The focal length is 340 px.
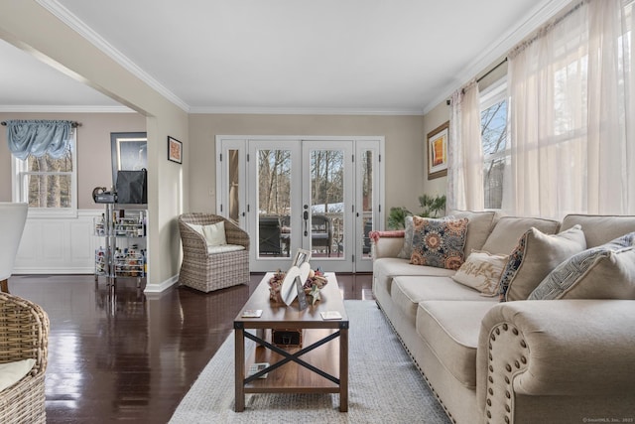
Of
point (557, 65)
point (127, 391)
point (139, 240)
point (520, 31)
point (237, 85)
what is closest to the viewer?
point (127, 391)

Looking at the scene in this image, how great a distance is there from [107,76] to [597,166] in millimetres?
3812

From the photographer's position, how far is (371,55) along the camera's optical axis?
325 cm

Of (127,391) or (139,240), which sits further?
(139,240)

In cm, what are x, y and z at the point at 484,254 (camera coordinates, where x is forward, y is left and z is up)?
(231, -113, -29)

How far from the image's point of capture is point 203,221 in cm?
463

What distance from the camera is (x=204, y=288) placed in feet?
13.1

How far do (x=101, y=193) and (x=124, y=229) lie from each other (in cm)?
63

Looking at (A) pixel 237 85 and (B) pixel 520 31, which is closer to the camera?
(B) pixel 520 31

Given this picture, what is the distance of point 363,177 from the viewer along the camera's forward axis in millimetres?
5109

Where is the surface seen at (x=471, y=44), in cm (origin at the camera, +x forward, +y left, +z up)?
(305, -138, 150)

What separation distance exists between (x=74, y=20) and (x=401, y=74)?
2989mm

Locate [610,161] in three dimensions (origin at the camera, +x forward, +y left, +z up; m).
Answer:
(1.89, -1.62, 0.28)

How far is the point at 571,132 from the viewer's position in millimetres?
2197

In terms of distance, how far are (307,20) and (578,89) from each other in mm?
1921

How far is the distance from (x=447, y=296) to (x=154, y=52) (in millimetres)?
3256

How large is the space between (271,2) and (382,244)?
2.23m

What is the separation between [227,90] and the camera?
427 centimetres

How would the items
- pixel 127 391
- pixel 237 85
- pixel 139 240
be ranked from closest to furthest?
pixel 127 391 < pixel 237 85 < pixel 139 240

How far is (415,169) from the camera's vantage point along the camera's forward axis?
16.9ft

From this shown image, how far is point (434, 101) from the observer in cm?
465

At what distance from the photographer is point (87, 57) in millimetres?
2816

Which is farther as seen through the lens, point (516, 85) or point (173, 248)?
point (173, 248)
